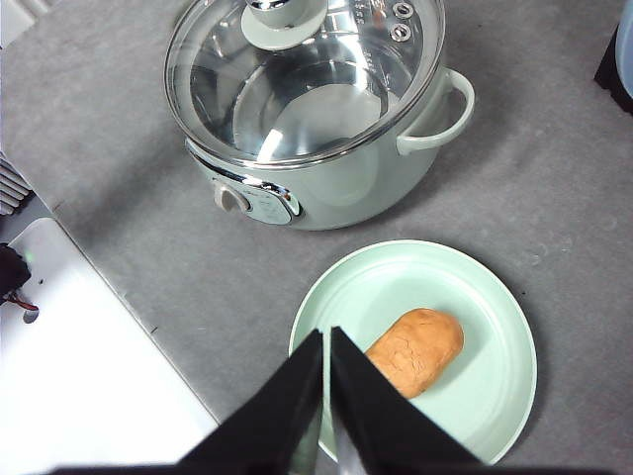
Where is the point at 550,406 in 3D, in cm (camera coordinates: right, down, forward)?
(17.9, 13.5, 35.7)

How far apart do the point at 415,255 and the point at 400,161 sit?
9.3 centimetres

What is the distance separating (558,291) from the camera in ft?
1.27

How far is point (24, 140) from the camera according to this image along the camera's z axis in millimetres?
608

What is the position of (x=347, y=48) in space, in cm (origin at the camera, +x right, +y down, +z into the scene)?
(2.4, -19.7, 47.2)

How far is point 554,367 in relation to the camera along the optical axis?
0.37 metres

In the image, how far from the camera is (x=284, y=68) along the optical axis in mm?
493

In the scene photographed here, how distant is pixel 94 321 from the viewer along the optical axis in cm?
47.6

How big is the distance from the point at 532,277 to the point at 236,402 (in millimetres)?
289

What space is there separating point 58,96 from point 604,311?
2.308 ft

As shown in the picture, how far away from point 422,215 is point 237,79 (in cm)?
24.0

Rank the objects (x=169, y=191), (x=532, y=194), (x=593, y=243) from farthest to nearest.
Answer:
(x=169, y=191) > (x=532, y=194) > (x=593, y=243)

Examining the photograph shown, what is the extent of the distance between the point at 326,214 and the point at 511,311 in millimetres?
174

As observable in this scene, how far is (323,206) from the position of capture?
1.260 feet

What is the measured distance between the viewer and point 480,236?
422mm

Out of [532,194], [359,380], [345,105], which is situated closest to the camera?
[359,380]

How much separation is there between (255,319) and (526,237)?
10.50 inches

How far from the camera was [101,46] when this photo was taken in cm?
64.8

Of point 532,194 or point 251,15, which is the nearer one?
point 251,15

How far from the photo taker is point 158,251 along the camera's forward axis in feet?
1.62

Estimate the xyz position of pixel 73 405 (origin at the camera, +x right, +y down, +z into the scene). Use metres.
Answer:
(-0.249, 0.167, 0.445)

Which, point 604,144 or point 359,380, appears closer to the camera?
point 359,380

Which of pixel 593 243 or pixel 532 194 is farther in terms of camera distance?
pixel 532 194
